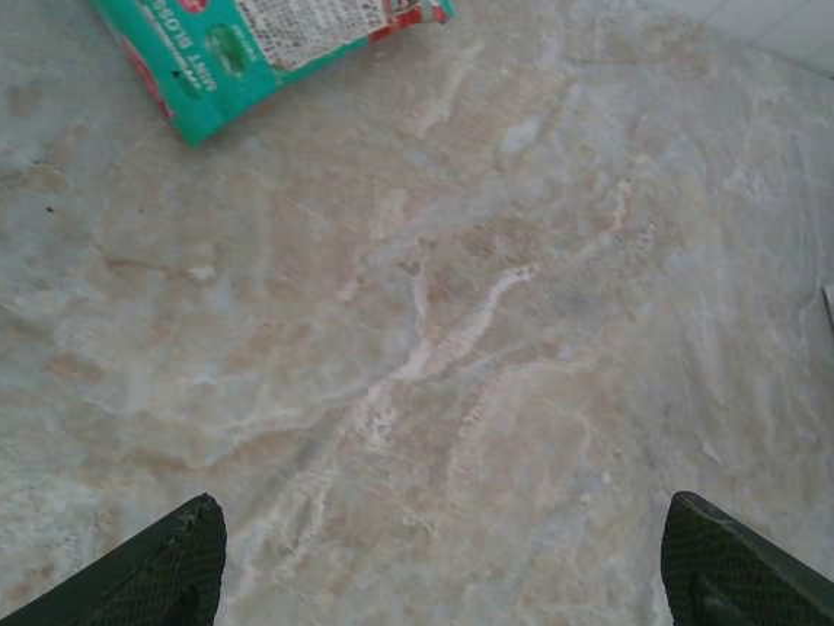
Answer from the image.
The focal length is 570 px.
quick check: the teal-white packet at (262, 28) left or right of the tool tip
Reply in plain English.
In this image, the teal-white packet at (262, 28) sits on the gripper's left.
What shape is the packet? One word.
Rectangular
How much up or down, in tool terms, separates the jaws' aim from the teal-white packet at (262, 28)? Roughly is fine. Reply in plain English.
To bring the jaws onto the teal-white packet at (262, 28) vertically in the wrist view, the gripper should travel 0.08 m up.
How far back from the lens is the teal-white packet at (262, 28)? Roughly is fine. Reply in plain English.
The teal-white packet at (262, 28) lies at roughly 0.21 m from the camera.
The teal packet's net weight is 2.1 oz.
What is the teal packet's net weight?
2.1 oz
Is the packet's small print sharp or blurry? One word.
Blurry
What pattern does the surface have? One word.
Marbled
